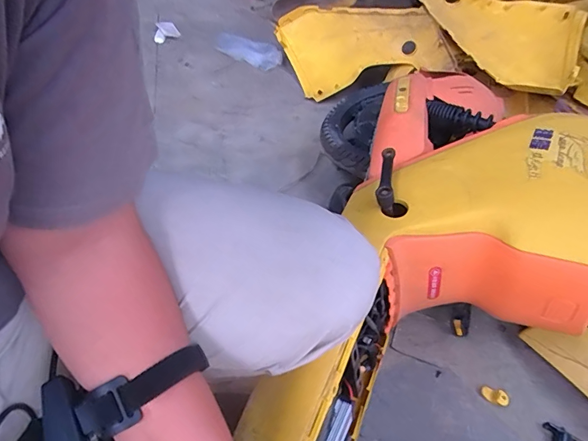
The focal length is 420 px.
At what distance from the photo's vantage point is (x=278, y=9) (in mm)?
1697

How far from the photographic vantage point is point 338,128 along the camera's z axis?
105.2 cm

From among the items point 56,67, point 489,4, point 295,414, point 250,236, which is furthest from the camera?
point 489,4

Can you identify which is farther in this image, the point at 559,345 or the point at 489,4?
the point at 489,4

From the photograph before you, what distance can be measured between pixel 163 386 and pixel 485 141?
0.70m

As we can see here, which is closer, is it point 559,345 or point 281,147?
point 559,345

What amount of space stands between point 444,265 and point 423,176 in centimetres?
15.9

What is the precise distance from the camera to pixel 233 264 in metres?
0.35

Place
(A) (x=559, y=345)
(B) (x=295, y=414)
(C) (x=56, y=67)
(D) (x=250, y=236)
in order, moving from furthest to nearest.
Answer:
(A) (x=559, y=345) > (B) (x=295, y=414) > (D) (x=250, y=236) > (C) (x=56, y=67)

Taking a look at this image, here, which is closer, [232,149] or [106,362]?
[106,362]

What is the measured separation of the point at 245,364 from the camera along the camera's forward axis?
377 mm

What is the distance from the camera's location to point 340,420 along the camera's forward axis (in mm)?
629

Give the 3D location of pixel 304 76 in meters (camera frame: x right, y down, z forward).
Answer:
(0.035, -0.490, 1.416)

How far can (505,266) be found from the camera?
643 millimetres

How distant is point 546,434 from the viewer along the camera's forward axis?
735 mm

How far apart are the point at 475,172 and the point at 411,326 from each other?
1.134ft

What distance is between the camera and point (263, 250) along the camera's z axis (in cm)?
34.1

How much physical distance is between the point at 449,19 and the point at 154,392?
1181mm

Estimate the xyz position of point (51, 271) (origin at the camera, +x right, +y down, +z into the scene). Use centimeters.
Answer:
(-17.6, 3.7, 30.3)

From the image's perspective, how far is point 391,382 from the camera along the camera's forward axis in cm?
79.2

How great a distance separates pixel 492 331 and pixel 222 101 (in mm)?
1012

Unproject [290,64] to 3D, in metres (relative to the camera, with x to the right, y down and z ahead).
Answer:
(-0.012, -0.546, 1.456)

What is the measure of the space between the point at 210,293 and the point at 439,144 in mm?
676
